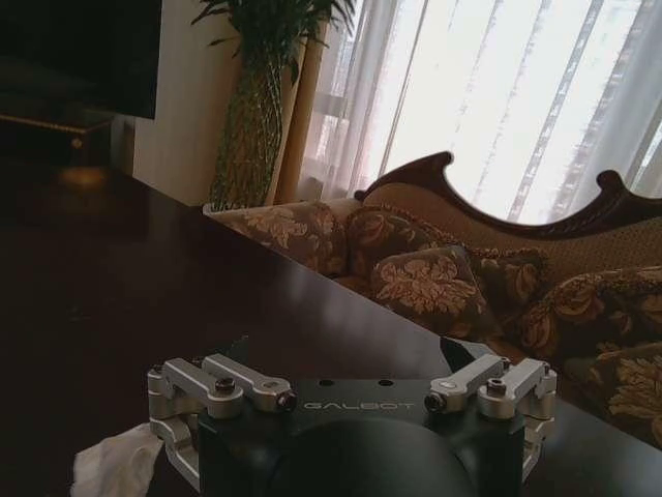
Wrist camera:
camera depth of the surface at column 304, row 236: 1.38 metres.
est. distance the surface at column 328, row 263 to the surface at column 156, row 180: 1.63 metres.
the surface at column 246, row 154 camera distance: 2.03 metres.
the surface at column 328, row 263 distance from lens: 1.48 metres.
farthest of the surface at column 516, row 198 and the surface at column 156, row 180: The surface at column 156, row 180.
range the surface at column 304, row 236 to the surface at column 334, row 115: 1.46 metres.
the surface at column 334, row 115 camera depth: 2.58 metres.
